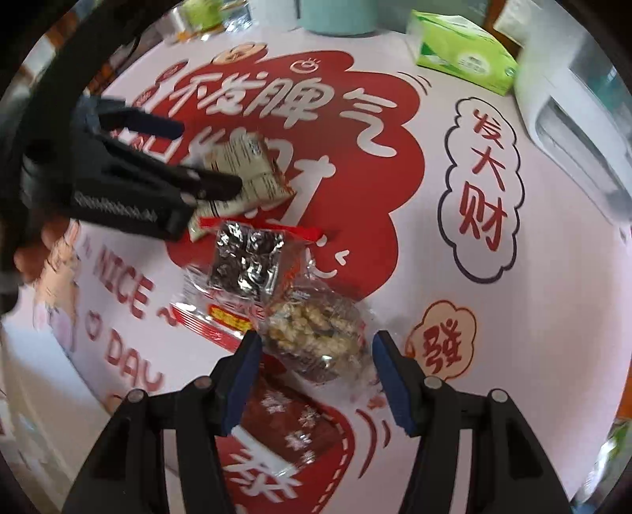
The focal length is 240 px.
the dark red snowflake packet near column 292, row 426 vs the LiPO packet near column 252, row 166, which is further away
The LiPO packet is more distant.
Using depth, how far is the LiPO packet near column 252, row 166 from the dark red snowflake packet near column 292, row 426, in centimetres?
Around 16.4 centimetres, point to point.
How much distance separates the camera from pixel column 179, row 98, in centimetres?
I'd estimate 20.0 centimetres.
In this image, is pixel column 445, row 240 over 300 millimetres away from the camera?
nope
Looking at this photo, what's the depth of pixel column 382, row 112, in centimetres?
17.0 centimetres or so.
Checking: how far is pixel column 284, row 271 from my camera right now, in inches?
5.1 inches or so.
